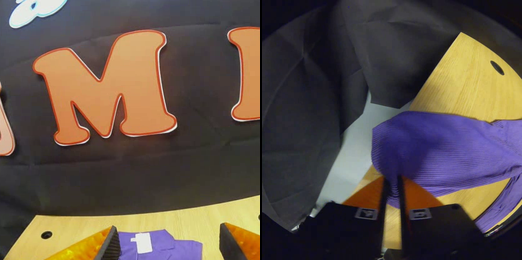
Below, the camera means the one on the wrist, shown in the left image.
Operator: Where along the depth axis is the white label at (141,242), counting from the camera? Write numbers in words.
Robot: twenty-one inches
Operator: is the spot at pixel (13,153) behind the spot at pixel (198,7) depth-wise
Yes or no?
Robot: yes
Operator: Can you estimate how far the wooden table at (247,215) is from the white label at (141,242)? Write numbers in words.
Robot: fifteen inches
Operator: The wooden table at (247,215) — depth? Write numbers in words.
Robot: twenty-two inches
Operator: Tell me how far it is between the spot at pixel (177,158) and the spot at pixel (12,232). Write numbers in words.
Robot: thirty-three inches
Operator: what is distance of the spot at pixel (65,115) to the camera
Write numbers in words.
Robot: twenty-one inches
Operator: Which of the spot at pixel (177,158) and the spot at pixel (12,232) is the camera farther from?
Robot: the spot at pixel (12,232)
